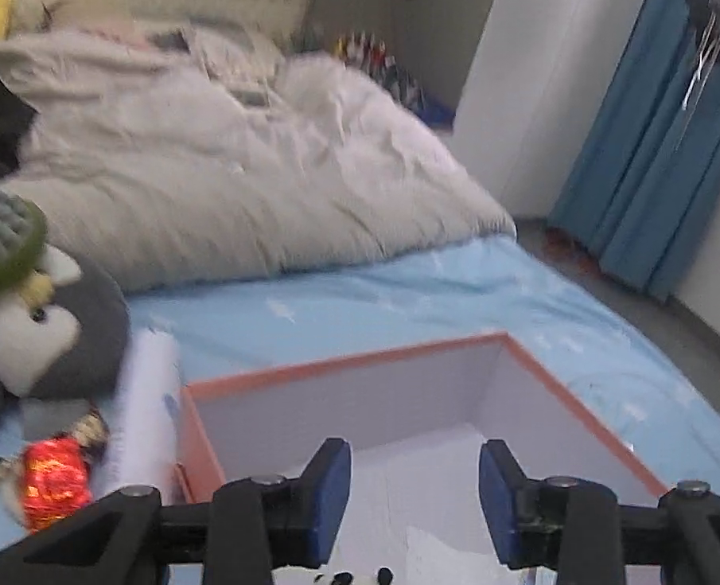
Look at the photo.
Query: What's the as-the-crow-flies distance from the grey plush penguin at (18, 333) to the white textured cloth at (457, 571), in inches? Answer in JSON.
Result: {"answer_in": 16.4}
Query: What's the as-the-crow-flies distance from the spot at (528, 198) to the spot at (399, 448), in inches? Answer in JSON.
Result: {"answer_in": 80.0}
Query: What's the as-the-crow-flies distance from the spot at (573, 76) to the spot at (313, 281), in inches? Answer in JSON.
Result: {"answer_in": 70.2}
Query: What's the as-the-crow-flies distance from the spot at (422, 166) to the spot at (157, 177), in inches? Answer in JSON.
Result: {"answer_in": 21.6}
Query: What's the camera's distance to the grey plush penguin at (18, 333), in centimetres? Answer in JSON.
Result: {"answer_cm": 44.7}
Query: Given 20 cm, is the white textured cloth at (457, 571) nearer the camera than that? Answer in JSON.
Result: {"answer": false}
